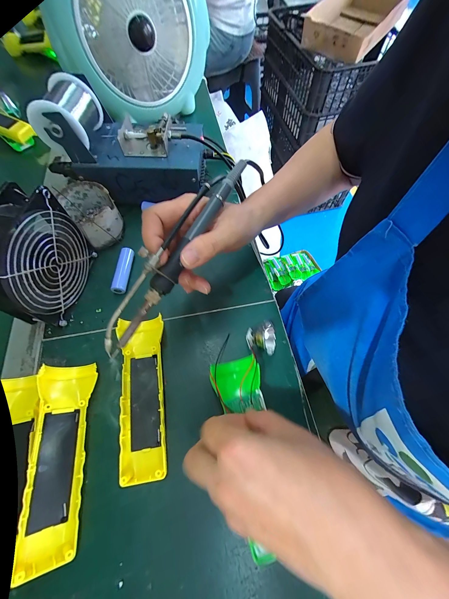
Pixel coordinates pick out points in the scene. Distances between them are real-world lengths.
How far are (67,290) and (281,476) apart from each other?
296mm

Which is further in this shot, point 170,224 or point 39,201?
point 39,201

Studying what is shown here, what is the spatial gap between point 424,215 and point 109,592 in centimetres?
36.7

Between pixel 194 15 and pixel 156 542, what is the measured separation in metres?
0.763

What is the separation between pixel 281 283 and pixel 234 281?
751 mm

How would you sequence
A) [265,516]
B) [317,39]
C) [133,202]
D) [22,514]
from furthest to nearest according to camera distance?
1. [317,39]
2. [133,202]
3. [22,514]
4. [265,516]

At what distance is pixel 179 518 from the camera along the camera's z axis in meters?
0.216

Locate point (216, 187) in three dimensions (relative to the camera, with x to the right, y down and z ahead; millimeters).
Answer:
(-7, -101, 208)

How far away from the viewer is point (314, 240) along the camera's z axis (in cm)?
117.8

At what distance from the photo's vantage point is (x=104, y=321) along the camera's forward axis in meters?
0.297

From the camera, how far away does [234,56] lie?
112.8 cm

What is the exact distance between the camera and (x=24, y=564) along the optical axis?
0.616 ft

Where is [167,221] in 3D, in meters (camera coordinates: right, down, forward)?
(-0.051, -0.069, 0.205)

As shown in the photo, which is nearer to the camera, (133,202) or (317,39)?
(133,202)

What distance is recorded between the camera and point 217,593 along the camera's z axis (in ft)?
0.636

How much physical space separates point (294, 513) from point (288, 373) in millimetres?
153

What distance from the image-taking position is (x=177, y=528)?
0.212m

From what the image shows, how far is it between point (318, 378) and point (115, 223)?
0.356 metres

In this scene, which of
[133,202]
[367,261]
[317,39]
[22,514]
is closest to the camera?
[367,261]

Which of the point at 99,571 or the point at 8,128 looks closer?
the point at 99,571

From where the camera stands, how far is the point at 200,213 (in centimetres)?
20.8

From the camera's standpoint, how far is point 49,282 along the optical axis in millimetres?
257

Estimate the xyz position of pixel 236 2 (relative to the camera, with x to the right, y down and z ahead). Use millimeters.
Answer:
(51, -1287, 1003)
